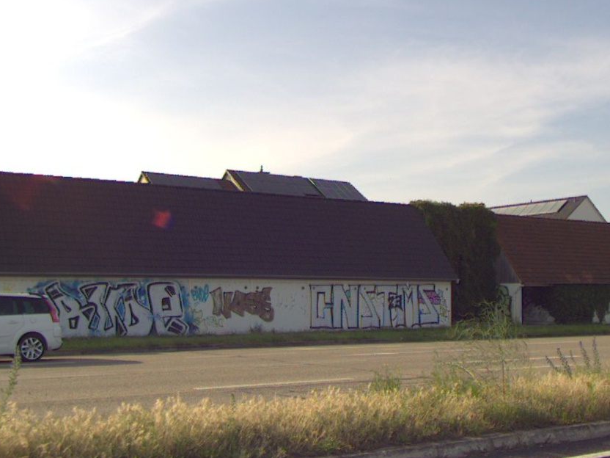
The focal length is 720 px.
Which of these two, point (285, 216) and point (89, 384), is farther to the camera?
point (285, 216)

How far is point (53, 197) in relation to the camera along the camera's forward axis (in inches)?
1163

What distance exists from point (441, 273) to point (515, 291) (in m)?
5.75

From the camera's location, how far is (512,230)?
43888 millimetres

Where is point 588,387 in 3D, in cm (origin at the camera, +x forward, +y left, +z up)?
(778, -303, -163)

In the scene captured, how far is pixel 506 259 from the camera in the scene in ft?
137

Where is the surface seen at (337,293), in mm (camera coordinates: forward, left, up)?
(34719, -1554, -2988)

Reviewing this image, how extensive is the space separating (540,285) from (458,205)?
6.67 metres

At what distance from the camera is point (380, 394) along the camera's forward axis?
6.88 metres

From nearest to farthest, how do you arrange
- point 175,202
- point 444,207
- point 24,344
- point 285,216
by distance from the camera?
point 24,344, point 175,202, point 285,216, point 444,207

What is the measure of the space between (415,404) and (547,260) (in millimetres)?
38855

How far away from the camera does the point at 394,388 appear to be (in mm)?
7177

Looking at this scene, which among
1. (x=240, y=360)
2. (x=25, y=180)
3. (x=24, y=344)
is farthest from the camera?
(x=25, y=180)

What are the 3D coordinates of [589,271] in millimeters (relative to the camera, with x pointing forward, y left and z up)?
(44540, -17236, -2550)

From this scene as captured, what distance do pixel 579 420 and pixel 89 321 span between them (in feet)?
77.7

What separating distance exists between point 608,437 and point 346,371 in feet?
19.0

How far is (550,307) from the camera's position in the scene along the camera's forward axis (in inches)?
1678

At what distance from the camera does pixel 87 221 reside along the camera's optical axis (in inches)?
1159

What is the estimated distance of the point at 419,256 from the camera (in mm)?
37981

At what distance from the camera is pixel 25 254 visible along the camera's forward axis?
26889mm

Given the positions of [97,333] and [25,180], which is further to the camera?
[25,180]

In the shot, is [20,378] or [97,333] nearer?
[20,378]

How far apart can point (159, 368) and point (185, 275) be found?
56.3 ft
